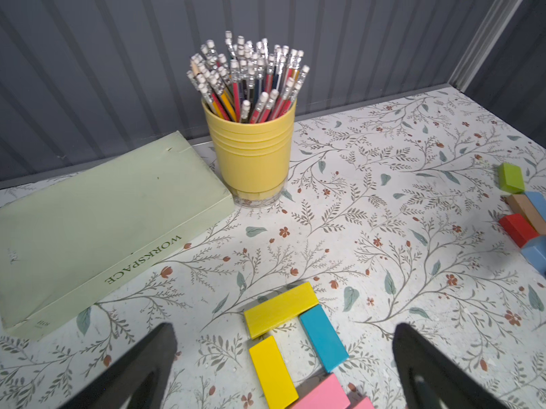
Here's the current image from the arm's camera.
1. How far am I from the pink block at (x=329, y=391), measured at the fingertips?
approx. 19.5 centimeters
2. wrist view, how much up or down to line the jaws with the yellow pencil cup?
2.1 centimeters up
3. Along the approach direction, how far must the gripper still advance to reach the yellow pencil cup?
approx. 20.9 centimeters
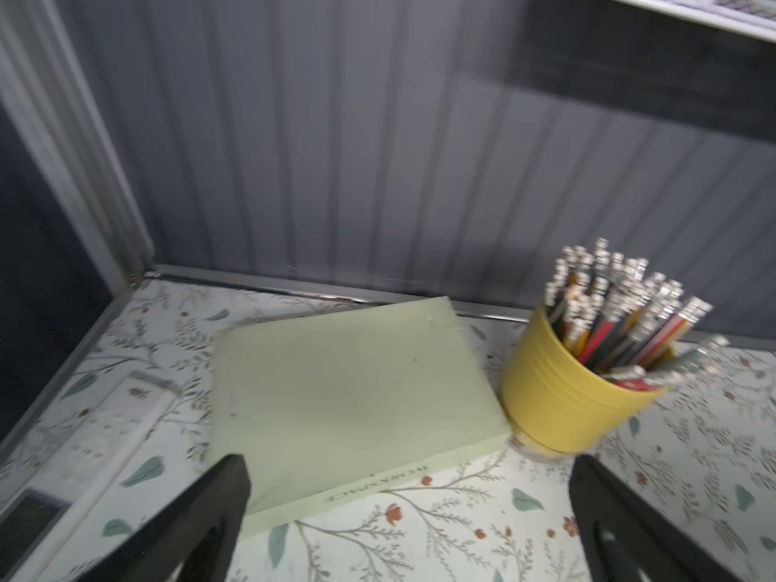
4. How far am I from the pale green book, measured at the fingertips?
approx. 24.9 centimeters
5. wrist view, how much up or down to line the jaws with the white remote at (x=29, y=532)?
17.9 centimeters down
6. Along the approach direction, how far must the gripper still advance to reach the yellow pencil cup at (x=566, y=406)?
approx. 14.6 centimeters
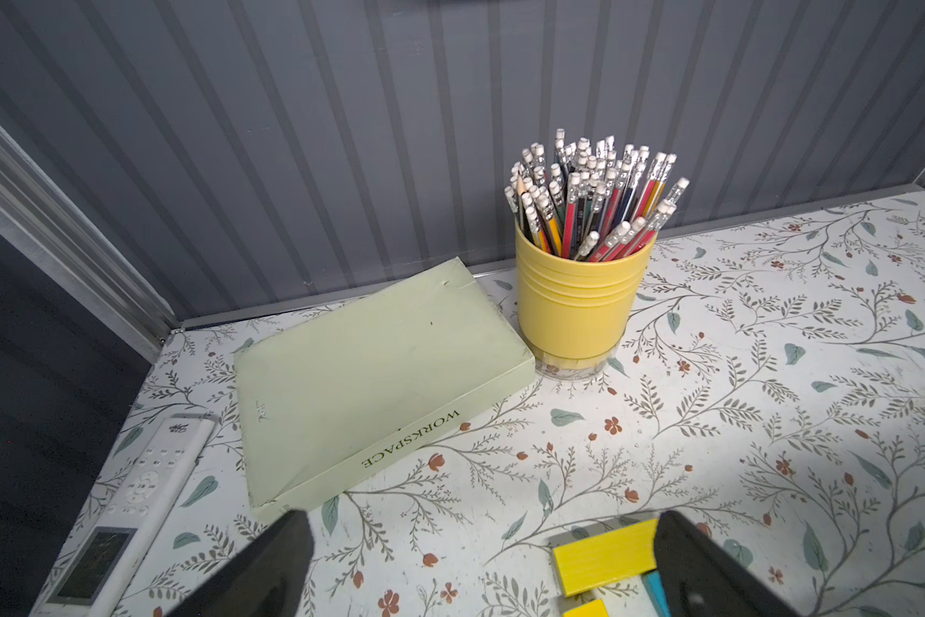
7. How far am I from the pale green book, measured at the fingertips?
approx. 28.1 centimeters
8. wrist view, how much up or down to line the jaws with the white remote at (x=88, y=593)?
21.2 centimeters down
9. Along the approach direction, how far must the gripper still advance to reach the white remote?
approx. 9.7 centimeters
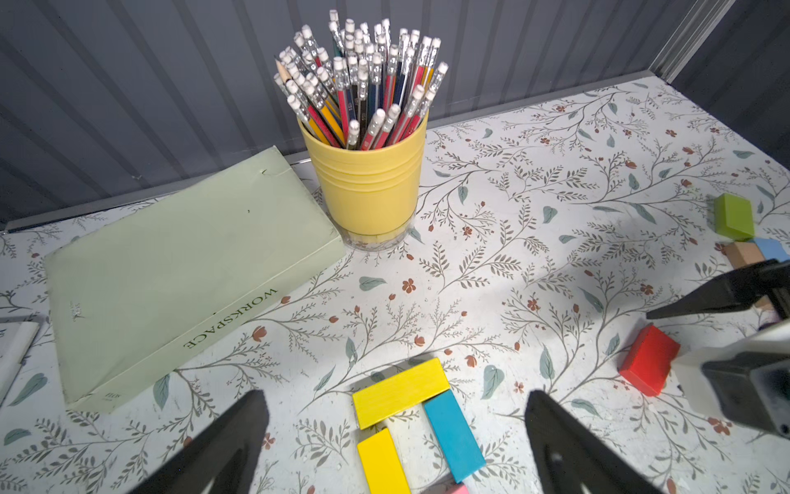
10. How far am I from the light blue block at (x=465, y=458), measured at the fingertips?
approx. 19.3 centimeters
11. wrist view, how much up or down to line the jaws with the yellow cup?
2.6 centimeters up
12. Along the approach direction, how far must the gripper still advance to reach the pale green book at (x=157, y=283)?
approx. 17.6 centimeters
